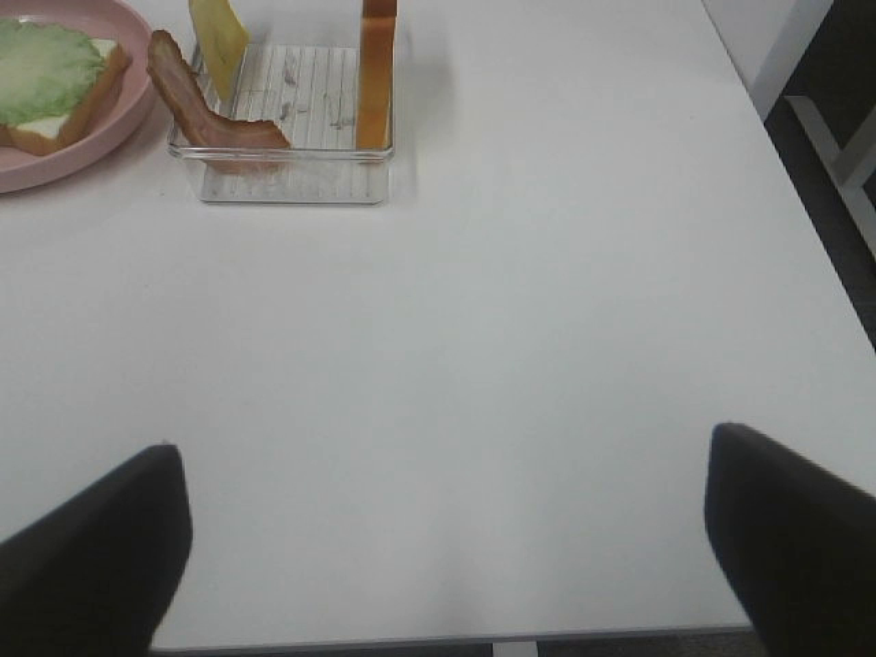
<question>Asked to hand over the right-hand one of the two as seen in the picture, which would you give, the bacon located at (205, 129) or the white bread slice located at (44, 136)?</question>
<answer>The bacon.</answer>
<question>If the wrist camera were remounted upside down, on which side of the gripper would the bacon located at (205, 129) show up in its photos, right or left?</question>
<answer>Right.</answer>
